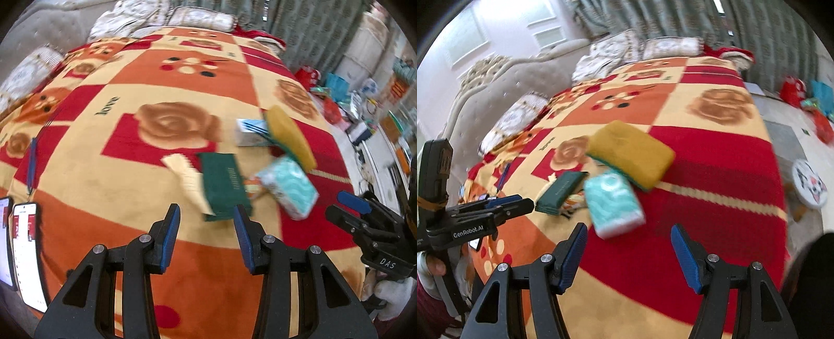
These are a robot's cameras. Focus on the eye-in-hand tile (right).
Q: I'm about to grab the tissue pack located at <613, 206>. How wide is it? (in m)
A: 0.055 m.
